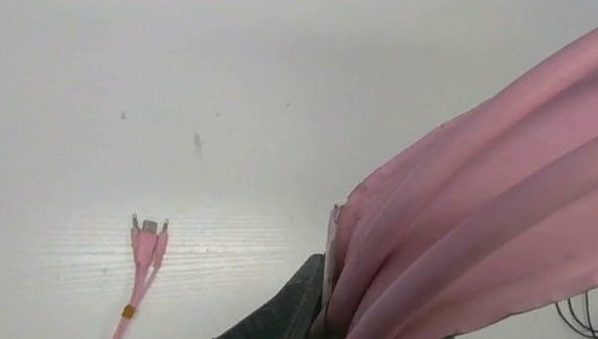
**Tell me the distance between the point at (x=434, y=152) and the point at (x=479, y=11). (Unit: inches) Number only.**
25.2

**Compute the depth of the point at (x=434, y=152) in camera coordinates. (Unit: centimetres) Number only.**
9.0

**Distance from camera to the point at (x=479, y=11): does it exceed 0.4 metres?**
yep

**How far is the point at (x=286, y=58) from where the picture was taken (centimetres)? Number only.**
60.0

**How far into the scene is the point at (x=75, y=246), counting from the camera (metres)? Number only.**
0.521

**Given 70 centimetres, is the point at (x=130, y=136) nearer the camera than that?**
yep

